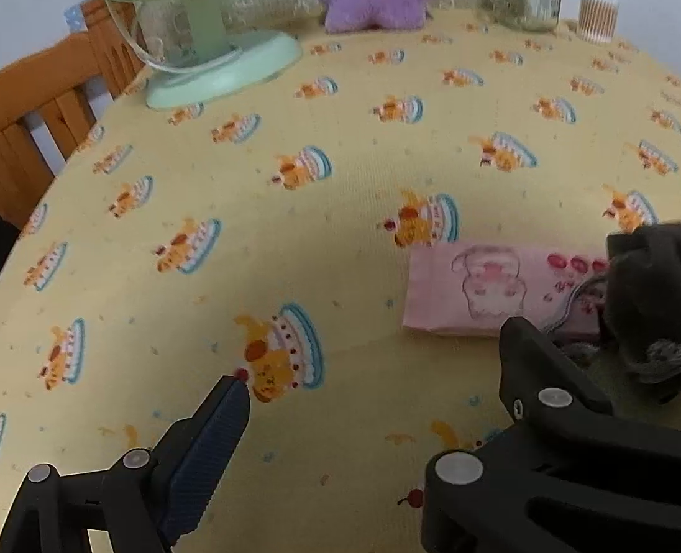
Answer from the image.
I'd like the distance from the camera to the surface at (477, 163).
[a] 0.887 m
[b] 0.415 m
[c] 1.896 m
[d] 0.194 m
[d]
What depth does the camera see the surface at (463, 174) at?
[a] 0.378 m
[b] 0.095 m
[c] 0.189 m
[c]
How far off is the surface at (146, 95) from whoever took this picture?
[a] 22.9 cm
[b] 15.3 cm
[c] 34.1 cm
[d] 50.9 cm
[c]
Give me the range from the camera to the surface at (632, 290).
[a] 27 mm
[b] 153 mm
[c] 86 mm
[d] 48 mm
[c]
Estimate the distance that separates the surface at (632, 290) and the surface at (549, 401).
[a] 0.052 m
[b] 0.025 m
[a]
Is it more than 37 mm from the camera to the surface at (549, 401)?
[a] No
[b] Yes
[b]
